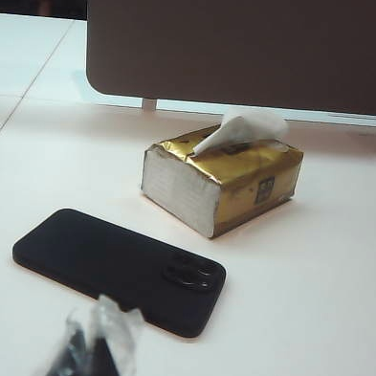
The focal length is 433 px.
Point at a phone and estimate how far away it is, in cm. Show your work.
Position in the image: (119, 270)
Opposite edges: (34, 229), (214, 306)
Apparent span = √((214 − 34)² + (306 − 229)²) = 196 px
Actual span ≈ 16.2 cm
Distance = focal length × actual span / apparent span = 433 × 16.2 / 196 = 35.8 cm
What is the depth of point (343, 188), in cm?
50.6
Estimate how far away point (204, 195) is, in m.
0.386
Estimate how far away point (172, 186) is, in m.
0.414
